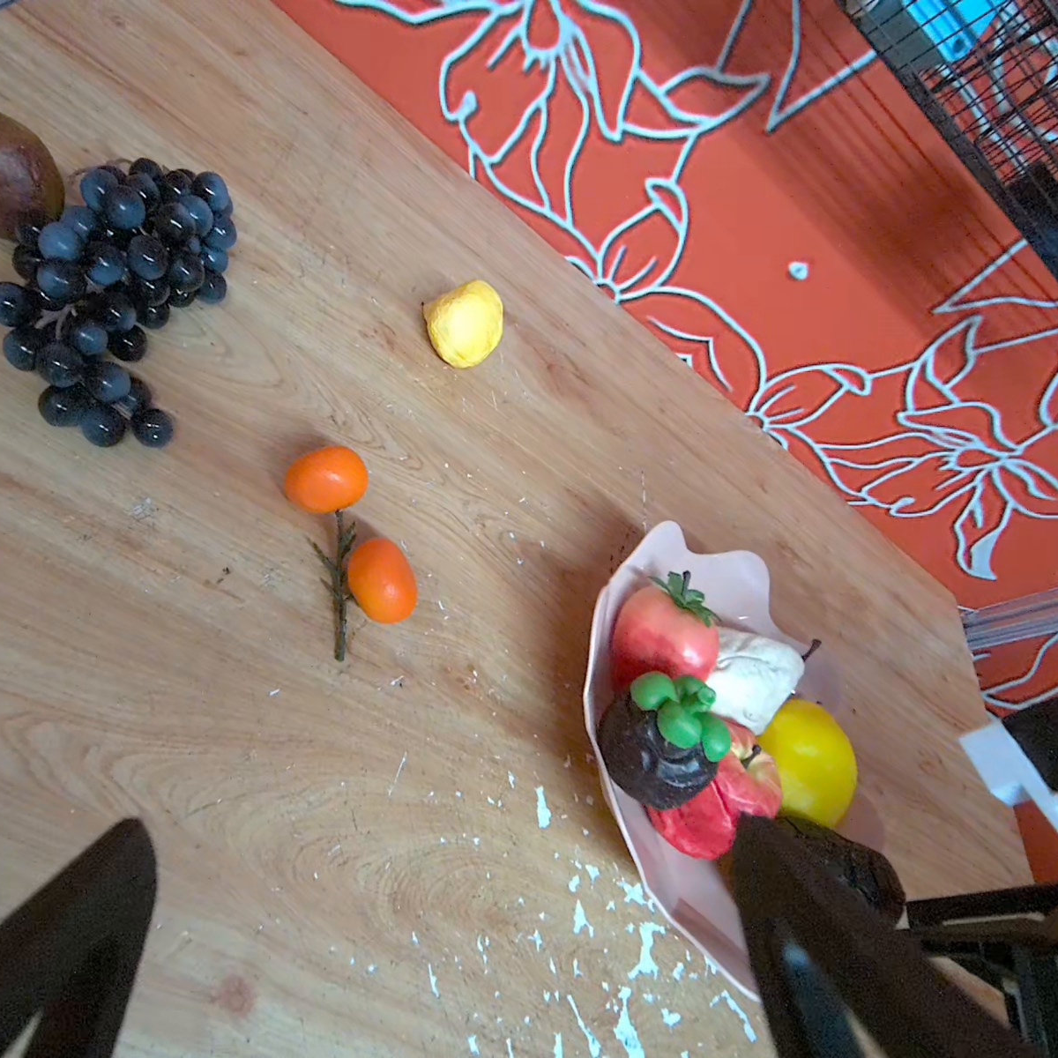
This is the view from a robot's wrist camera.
How wide does the small yellow fruit seen at [465, 317] measure?
Options: 0.118 m | 0.054 m
Answer: 0.054 m
Tell me the distance between the bowl seen at [688, 887] and the lemon seen at [806, 740].
Options: 0.115 m | 0.065 m
Answer: 0.115 m
between the bowl and the small yellow fruit seen at [465, 317] which is further from camera
Options: the bowl | the small yellow fruit
Answer: the small yellow fruit
